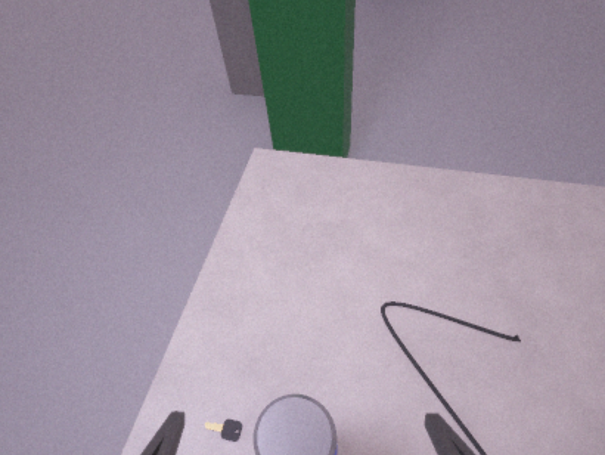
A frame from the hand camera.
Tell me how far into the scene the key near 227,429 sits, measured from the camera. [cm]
~42.3 centimetres
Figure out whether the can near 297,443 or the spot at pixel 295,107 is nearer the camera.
the can near 297,443
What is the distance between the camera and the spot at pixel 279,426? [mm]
~313 millimetres
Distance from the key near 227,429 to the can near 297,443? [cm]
~14.9 centimetres
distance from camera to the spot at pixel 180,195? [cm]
~194.0 centimetres
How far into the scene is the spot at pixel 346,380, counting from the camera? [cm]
~45.1 centimetres
